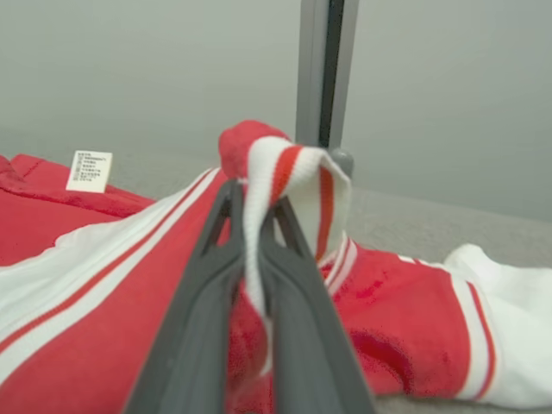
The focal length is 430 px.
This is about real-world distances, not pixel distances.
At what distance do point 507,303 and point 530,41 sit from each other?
0.424 m

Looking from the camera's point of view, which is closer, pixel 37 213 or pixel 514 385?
pixel 514 385

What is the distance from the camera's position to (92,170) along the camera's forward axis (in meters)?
0.287

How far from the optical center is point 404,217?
341mm

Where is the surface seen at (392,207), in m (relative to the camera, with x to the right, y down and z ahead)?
(0.094, 0.000, 0.353)

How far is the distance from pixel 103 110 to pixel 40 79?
13.1 cm

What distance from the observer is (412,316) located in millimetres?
203

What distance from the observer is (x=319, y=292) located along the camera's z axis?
7.4 cm

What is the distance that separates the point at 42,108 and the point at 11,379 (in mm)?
770

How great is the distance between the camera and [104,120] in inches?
29.01

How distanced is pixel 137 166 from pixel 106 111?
0.398 m

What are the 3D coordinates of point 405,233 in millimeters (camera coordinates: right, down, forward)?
(94, 19, 318)

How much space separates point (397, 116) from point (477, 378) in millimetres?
466

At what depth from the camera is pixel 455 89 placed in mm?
564

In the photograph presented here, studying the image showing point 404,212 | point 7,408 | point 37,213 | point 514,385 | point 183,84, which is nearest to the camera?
point 7,408

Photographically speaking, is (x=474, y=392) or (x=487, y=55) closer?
(x=474, y=392)

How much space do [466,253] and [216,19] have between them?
1.582 ft

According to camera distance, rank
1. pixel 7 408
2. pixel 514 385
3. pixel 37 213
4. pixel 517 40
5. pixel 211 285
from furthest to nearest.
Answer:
pixel 517 40 → pixel 37 213 → pixel 514 385 → pixel 7 408 → pixel 211 285

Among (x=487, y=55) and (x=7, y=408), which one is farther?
(x=487, y=55)

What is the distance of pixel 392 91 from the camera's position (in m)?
0.590

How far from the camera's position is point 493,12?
1.650ft

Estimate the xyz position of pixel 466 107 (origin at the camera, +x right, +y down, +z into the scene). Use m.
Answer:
(0.256, -0.135, 0.573)

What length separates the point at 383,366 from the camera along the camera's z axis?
0.203m
